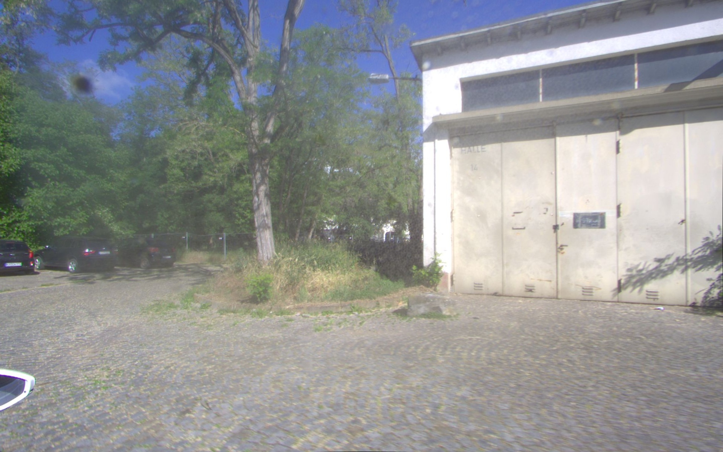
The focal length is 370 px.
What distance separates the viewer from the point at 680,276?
6908 millimetres

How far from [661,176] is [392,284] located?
5.77 meters

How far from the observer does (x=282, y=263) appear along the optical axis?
929cm

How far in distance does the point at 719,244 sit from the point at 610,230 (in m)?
1.67

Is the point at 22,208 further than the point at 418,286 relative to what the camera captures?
Yes

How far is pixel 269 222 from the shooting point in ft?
34.1

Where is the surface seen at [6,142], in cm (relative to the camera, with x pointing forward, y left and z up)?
(1948, 1876, 456)

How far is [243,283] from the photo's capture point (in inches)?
359

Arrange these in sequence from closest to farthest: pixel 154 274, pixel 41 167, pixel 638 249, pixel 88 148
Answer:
pixel 638 249 < pixel 154 274 < pixel 41 167 < pixel 88 148

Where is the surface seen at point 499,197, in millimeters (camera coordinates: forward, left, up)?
(8184, -3037, 759)

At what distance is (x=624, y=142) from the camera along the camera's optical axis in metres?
7.29

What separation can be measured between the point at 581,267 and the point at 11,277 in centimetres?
1932

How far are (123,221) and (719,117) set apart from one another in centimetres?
4409

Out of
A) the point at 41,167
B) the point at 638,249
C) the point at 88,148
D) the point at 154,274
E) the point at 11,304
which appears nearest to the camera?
the point at 638,249

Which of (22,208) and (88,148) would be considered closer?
(22,208)

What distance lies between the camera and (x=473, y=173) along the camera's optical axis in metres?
8.42

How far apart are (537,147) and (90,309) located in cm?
1023

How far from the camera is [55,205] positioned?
21848mm

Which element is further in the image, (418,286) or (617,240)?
(418,286)

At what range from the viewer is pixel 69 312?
7.79m

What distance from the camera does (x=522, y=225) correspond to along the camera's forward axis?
26.2ft

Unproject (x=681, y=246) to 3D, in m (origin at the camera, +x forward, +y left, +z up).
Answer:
(6.92, -5.97, -0.24)

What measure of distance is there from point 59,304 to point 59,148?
22860mm
